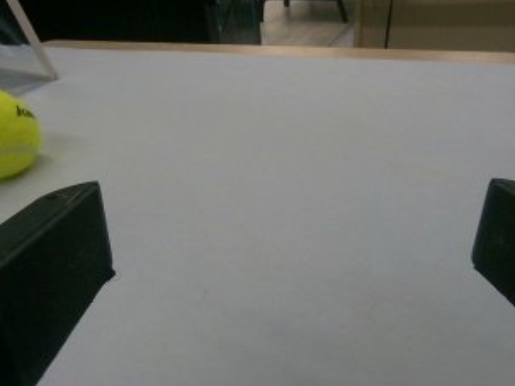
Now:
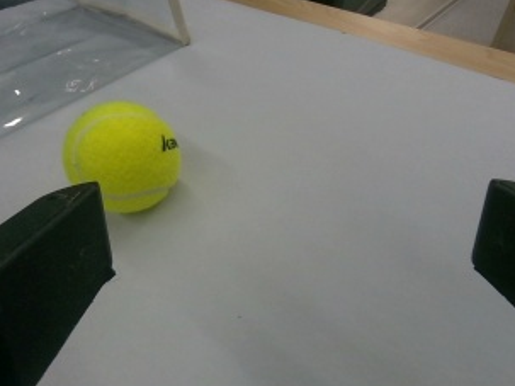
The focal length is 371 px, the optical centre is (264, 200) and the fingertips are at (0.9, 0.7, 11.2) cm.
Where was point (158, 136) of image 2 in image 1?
[13, 105]
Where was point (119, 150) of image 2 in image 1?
out of view
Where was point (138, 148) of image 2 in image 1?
out of view
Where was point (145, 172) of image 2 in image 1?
[3, 129]
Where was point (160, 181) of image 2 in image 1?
[20, 139]
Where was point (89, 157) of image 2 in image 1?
out of view
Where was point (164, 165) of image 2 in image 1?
[20, 126]
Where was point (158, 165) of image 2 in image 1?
[15, 125]
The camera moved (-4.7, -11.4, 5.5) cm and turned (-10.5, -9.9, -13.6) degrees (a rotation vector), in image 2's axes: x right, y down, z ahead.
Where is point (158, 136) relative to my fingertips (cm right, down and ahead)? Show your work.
In image 1: (13, 105)
Lens distortion: small
With the camera's turn undone = (13, 105) rotated by (10.5, 9.9, 13.6) degrees = (118, -9)
Disparity in y = -9 - 136 = -145 px
Pixels from centre = -9 - 200 = -209 px
Depth = (focal length * move down - pixels from centre * move ahead) / disparity = (371 * (-11.4) - (-209) * 5.5) / (-145) = (-4229.4 - (-1149.5)) / (-145) = -3079.9 / (-145) = 21.2 cm
Right of the camera = (x - centre x) * depth / focal length = (158 - 264) * 21.2 / 371 = -6.1 cm
Down from the camera = (y - centre y) * depth / focal length = (136 - 200) * 21.2 / 371 = -3.7 cm
From the fingertips = (right, down, depth) - fingertips = (-6.1, -3.7, 21.2) - (0.9, 0.7, 11.2) = (-7.0, -4.4, 10.0) cm
Would closing now pinch that exact spot? no
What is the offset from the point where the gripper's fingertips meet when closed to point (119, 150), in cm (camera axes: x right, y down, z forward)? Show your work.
In image 1: out of view, so can't triangulate
Depth ≈ 19.5 cm
Right of the camera = (x - centre x) * depth / focal length = (119 - 264) * 19.5 / 371 = -7.6 cm
Down from the camera = (y - centre y) * depth / focal length = (150 - 200) * 19.5 / 371 = -2.6 cm
From the fingertips = (right, down, depth) - fingertips = (-7.6, -2.6, 19.5) - (0.9, 0.7, 11.2) = (-8.5, -3.3, 8.3) cm
Would closing now pinch that exact spot? no
